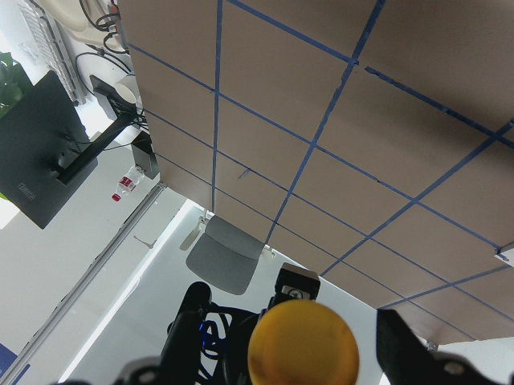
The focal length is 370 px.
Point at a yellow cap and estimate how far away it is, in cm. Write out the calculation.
Pixel: (302, 344)
Opposite edges: (250, 342), (355, 342)
Size in pixels = 355 − 250 = 105 px
Physical size ≈ 4.6 cm
Depth = focal length × physical size ÷ size in pixels = 370 × 4.6 ÷ 105 = 16.2 cm
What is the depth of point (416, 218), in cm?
81.8
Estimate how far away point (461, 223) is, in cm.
75.4
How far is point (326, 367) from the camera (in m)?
0.15
